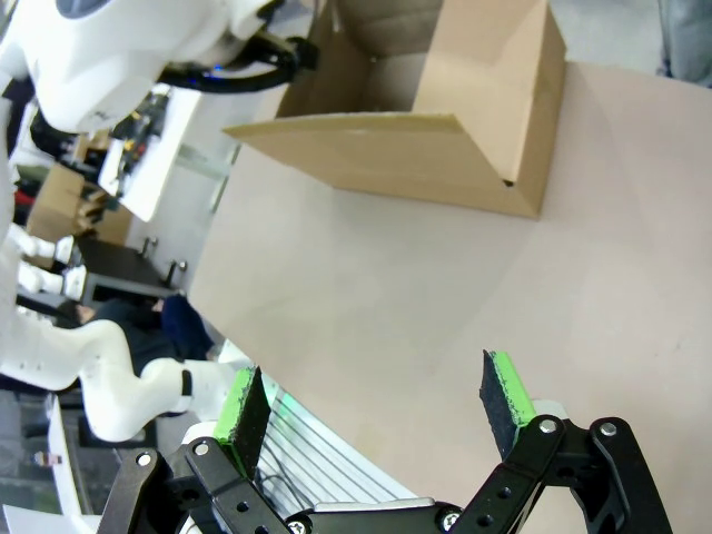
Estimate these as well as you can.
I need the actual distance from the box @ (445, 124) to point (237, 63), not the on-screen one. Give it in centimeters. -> About 21.3 cm, straight-line.
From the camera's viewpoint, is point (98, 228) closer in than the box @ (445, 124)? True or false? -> False.
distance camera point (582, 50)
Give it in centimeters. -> Maybe 122.7 cm.
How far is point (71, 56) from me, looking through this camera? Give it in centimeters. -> The camera is 21.2 cm from point (71, 56).
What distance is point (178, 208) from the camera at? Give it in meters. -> Close to 3.196 m.
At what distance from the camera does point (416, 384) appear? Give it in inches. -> Somewhere near 19.6 in.
